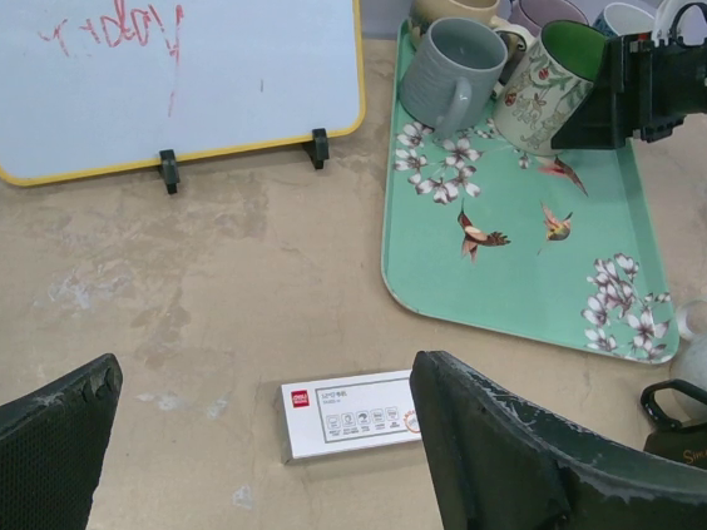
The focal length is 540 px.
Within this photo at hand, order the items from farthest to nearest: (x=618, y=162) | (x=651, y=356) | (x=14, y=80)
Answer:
(x=618, y=162)
(x=651, y=356)
(x=14, y=80)

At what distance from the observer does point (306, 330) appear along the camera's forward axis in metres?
0.47

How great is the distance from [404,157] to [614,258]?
25.2 cm

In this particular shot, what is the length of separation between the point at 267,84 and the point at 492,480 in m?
0.46

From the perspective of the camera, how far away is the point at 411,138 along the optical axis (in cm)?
61.7

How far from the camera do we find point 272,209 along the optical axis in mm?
522

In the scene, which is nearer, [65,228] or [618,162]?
[65,228]

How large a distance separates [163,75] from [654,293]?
536mm

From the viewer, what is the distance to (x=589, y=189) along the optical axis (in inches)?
25.65

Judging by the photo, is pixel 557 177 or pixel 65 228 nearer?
pixel 65 228

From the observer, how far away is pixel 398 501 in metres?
0.41

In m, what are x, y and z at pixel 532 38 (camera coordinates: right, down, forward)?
(0.191, -0.245, 0.601)

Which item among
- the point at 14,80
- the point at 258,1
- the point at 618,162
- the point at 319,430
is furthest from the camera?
the point at 618,162

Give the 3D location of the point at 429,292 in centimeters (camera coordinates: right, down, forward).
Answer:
(7.0, 2.6, 51.8)

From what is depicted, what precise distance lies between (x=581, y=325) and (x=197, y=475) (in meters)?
0.39

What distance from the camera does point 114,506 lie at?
1.178ft

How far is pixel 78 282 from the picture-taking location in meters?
0.43

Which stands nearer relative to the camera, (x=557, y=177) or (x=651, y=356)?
(x=651, y=356)

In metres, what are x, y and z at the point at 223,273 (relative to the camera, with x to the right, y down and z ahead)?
(-0.117, 0.008, 0.473)

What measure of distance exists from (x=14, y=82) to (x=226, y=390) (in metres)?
0.31

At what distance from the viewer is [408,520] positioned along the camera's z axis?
0.41m

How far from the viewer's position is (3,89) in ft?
1.37
